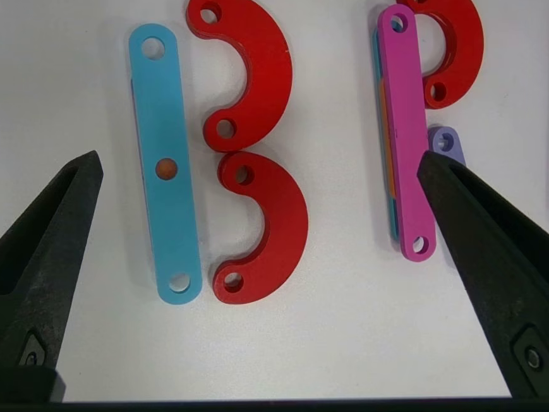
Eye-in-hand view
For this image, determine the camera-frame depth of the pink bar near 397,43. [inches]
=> 7.9 inches
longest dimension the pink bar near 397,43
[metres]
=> 0.130 metres
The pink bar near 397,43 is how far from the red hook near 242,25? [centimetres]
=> 7.8 centimetres
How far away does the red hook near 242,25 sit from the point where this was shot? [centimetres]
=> 18.2 centimetres
